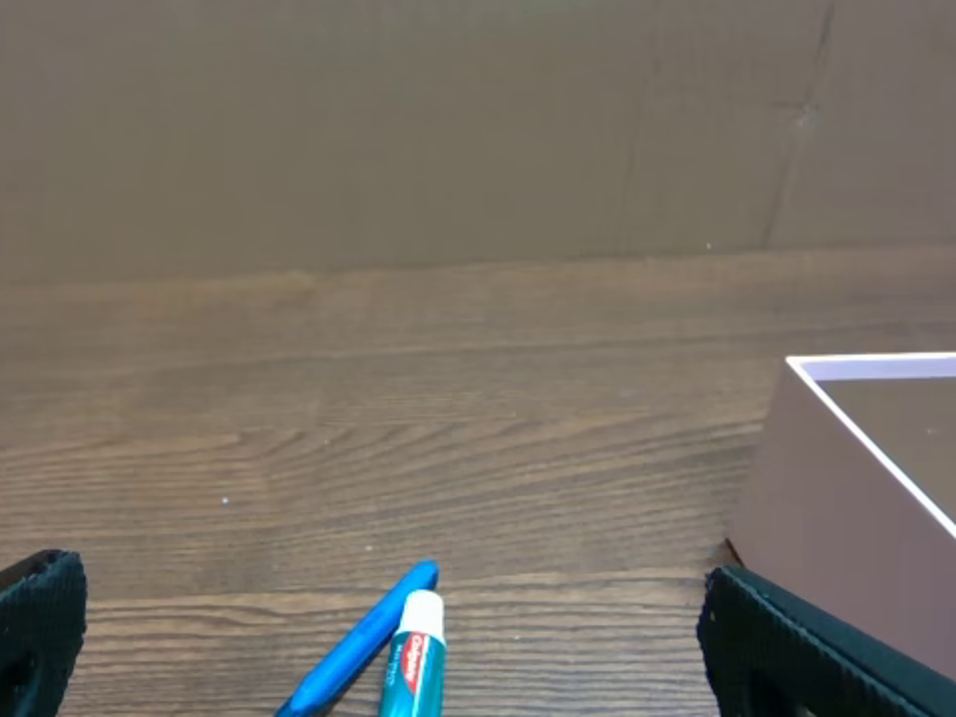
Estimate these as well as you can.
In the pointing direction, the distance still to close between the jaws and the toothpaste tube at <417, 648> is 0.10 metres.
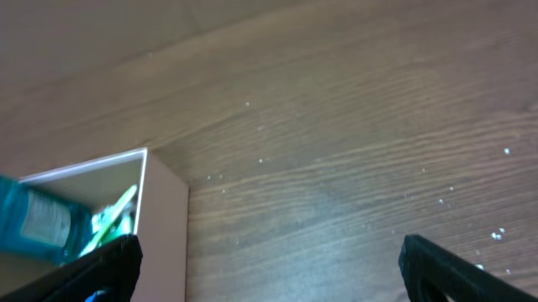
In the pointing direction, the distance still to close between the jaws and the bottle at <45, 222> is 0.17 metres.
